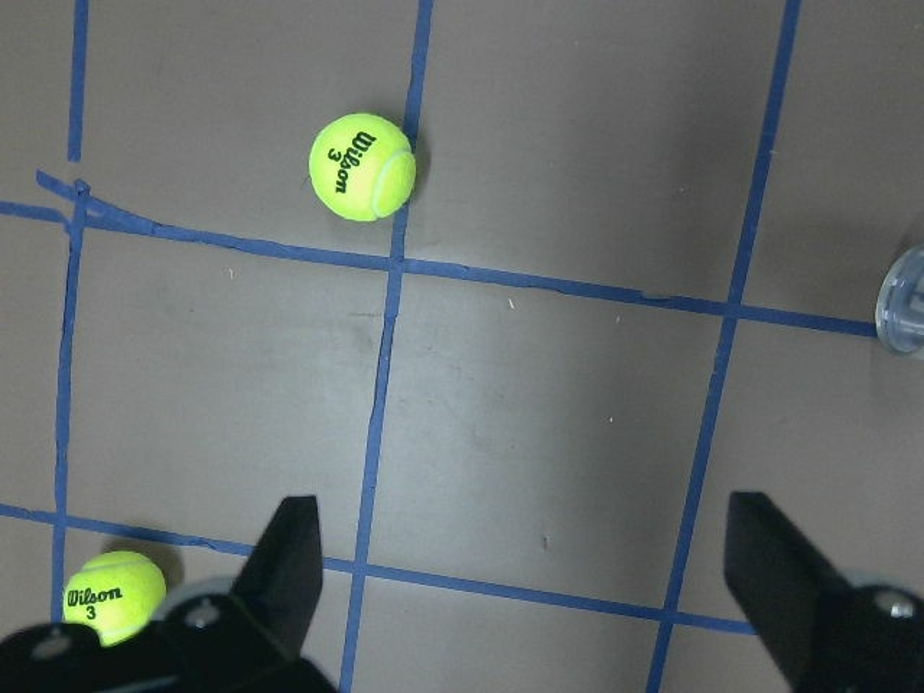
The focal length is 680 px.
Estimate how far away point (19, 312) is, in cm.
49.8
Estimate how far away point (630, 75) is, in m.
0.448
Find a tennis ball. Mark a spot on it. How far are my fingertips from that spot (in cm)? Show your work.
Where the fingertips would meet: at (522, 508), depth ≈ 15.9 cm
Tennis ball: at (361, 159), depth ≈ 40.5 cm
Ahead = object depth − fingertip depth = 40.5 − 15.9 = 24.6 cm
Right of the fingertips ≈ -7.9 cm
Down from the fingertips ≈ -14.9 cm
Total distance = √(ahead² + right² + down²) = √(24.6² + (-7.9)² + (-14.9)²) = 29.8 cm
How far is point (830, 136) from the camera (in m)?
0.448
